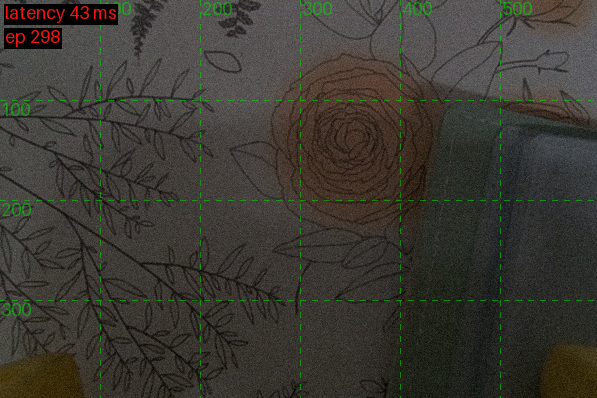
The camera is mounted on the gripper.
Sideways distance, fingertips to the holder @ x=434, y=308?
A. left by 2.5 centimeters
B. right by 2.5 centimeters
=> B
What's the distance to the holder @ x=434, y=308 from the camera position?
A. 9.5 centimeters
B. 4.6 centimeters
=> A
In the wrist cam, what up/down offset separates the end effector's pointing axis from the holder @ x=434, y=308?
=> Up by 1.0 centimeters.
